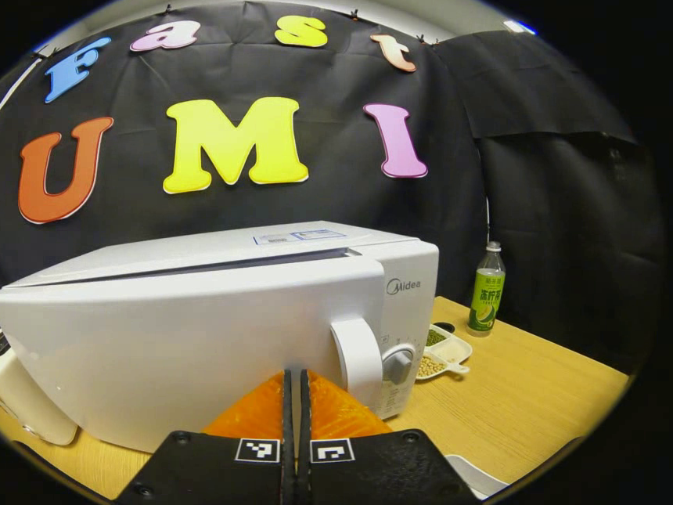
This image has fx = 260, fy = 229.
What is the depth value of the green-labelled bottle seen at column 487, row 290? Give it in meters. 0.390 meters
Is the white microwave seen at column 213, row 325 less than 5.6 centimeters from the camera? no
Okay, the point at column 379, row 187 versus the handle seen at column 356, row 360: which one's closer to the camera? the handle seen at column 356, row 360
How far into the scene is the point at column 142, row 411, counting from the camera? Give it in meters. 0.102 meters
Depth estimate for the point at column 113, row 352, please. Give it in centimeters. 9.2 centimeters
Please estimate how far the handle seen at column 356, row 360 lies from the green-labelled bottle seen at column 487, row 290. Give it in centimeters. 37.6 centimeters
